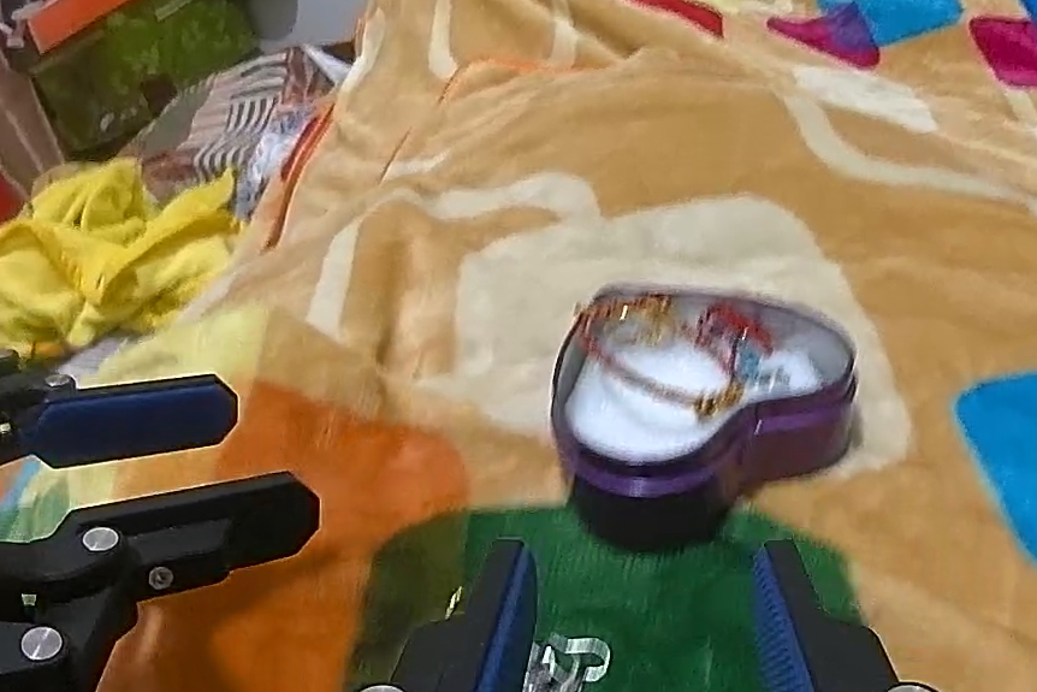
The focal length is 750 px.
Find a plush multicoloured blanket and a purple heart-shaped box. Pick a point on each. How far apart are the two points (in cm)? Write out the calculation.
Plush multicoloured blanket: pixel (899, 164), depth ≈ 35.6 cm
Purple heart-shaped box: pixel (706, 392), depth ≈ 24.4 cm
Gap across the image ≈ 16.2 cm
Depth gap = 35.6 - 24.4 = 11.2 cm
Straight-line distance = √(gap across the image² + depth gap²) = √(16.2² + 11.2²) = 19.7 cm
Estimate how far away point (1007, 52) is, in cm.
59.7
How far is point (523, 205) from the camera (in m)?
0.371
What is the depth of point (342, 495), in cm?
23.8
